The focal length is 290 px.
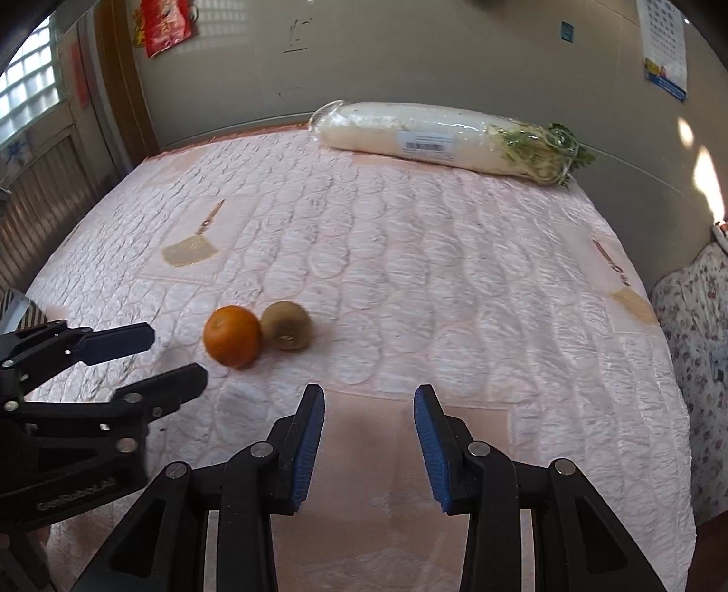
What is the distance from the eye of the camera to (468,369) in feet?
0.475

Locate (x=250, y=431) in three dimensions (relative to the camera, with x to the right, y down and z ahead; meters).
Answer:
(-0.057, 0.067, 0.128)

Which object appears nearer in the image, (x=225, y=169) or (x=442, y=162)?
(x=442, y=162)

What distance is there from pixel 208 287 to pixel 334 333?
0.357 ft

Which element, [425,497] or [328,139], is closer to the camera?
[425,497]

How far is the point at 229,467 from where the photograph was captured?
0.063m

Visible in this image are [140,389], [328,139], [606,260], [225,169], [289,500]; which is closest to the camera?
[289,500]

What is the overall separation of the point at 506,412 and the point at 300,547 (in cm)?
11.7

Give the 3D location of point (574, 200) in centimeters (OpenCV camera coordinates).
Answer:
(23.5, -11.2, 25.4)

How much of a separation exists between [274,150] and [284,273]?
0.275 meters

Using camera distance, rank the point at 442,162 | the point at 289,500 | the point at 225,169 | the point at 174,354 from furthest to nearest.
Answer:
the point at 225,169
the point at 442,162
the point at 174,354
the point at 289,500

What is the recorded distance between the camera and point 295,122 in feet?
1.574

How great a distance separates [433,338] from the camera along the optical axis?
159 millimetres

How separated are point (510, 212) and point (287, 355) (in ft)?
0.742

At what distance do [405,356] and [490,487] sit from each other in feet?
0.322

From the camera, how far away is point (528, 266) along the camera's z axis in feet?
0.636

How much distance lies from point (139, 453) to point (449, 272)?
196 mm

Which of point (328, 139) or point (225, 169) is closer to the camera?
point (328, 139)

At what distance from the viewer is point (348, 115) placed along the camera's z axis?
0.294 metres

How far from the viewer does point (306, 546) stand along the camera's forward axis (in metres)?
0.090

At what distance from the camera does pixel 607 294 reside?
16.9 cm

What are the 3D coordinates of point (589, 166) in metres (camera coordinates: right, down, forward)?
(0.546, -0.331, 0.505)

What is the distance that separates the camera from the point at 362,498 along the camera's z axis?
0.105 m
